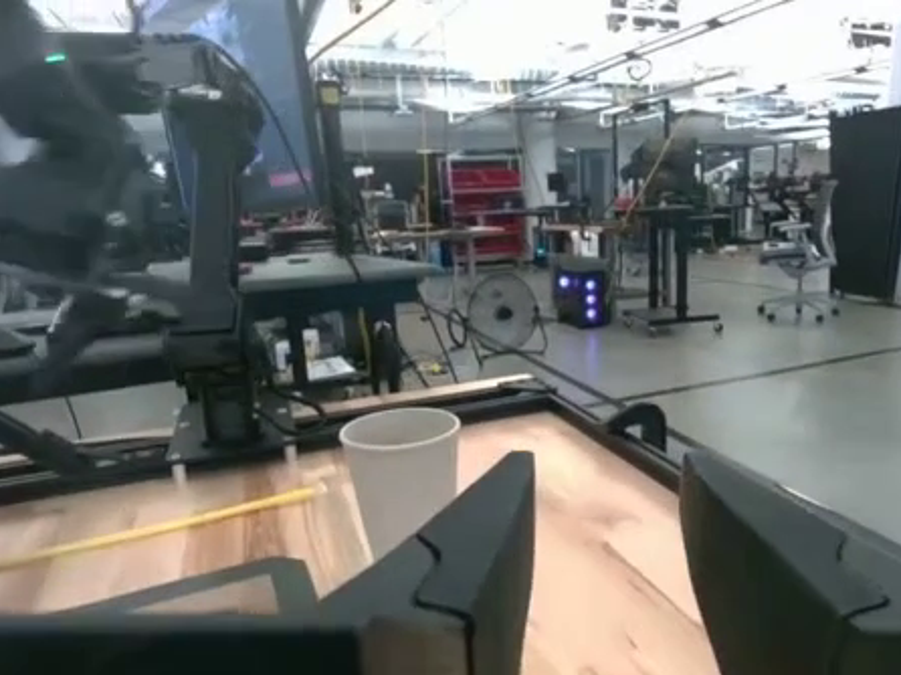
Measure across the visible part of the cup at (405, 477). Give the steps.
Physical size ≈ 7.0 cm
Edge pixels: (355, 491), (457, 464)
Size in the image = √((457 - 355)² + (491 - 464)²) = 106 px
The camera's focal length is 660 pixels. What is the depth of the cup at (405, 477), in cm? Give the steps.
Depth = focal length · physical size / size in the image = 660 · 7.0 / 106 = 43.6 cm
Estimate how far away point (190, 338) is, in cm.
64.6
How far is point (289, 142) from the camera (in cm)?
96.2
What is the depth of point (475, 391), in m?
0.838
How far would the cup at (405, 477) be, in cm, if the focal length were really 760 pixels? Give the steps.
Depth = focal length · physical size / size in the image = 760 · 7.0 / 106 = 50.2 cm
